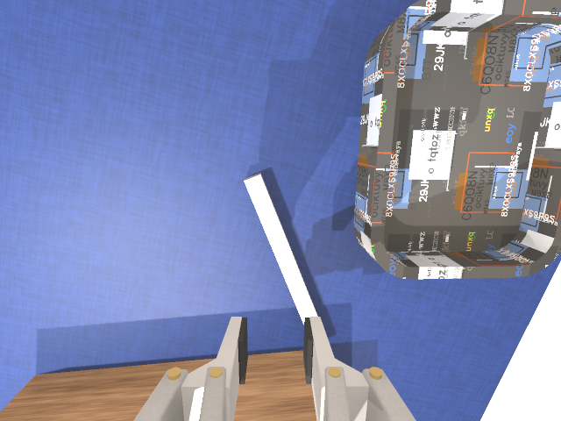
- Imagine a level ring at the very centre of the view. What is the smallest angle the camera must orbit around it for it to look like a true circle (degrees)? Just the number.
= 13
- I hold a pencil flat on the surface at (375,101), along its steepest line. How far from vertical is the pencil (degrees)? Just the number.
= 0
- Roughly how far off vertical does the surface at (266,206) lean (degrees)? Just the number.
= 90
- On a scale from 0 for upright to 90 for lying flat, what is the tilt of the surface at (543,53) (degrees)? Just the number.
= 90
